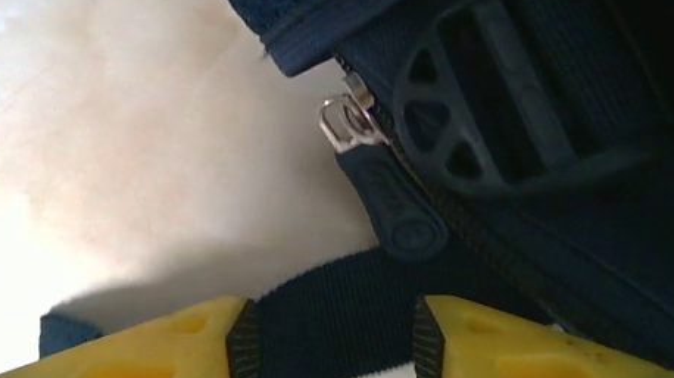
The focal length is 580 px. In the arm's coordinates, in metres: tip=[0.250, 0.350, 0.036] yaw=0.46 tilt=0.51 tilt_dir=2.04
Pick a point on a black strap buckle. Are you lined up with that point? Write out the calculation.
Black strap buckle: pixel (526, 91)
Spot straight below the gripper: (337, 290)
Offset right in the image ≈ 0.026 m
Offset up in the image ≈ 0.036 m
Image right, in the arm's axes = (cos(yaw), sin(yaw)) = (cos(0.46), sin(0.46)) = (0.896, 0.444)
Image up, in the arm's axes = (-sin(yaw), cos(yaw)) = (-0.444, 0.896)
Move = offset right · image right + offset up · image up = 0.026 · (0.896, 0.444) + 0.036 · (-0.444, 0.896) = (0.007, 0.044) m
Goal = tip + move = (0.250, 0.350) + (0.007, 0.044) = (0.257, 0.394) m
Length of the move = √(0.007² + 0.044²) = 0.045 m
Lined up (within 0.02 m)? 0.045 ≥ 0.02, so no
